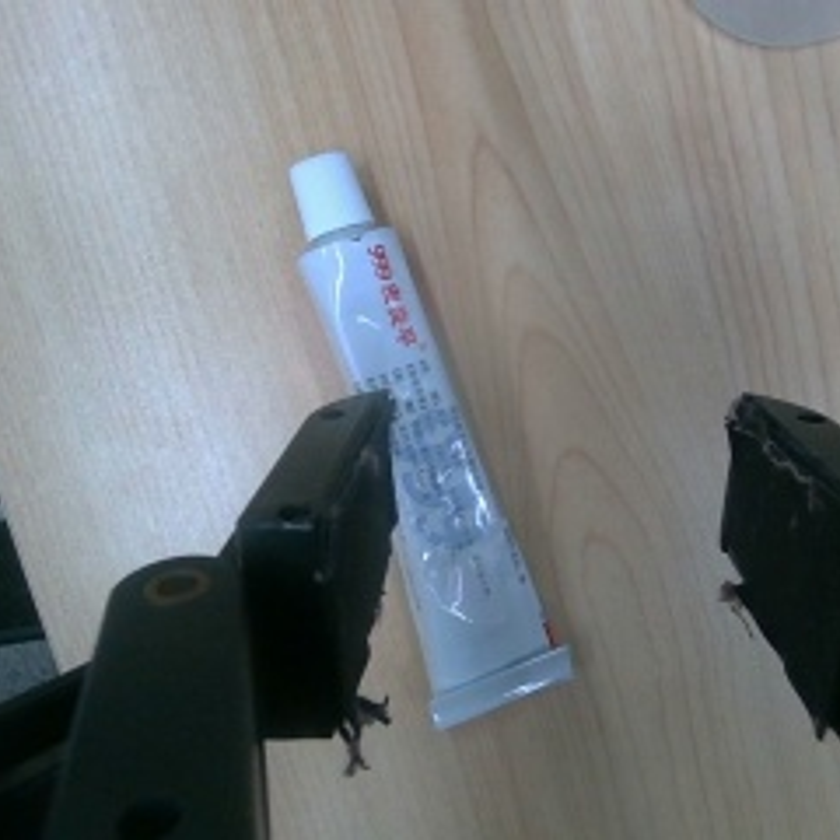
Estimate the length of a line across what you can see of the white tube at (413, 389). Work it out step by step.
Physical size ~ 12.4 cm
Edge pixels: (345, 155), (506, 702)
Size in pixels = sqrt((506 - 345)**2 + (702 - 155)**2) = 570 px
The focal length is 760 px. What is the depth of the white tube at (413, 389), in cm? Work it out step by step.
Depth = focal length * physical size / size in pixels = 760 * 12.4 / 570 = 16.5 cm
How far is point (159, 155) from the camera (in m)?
0.170
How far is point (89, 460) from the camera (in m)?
0.170
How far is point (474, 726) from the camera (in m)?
0.182
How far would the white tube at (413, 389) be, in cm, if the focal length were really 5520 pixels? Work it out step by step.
Depth = focal length * physical size / size in pixels = 5520 * 12.4 / 570 = 120.1 cm
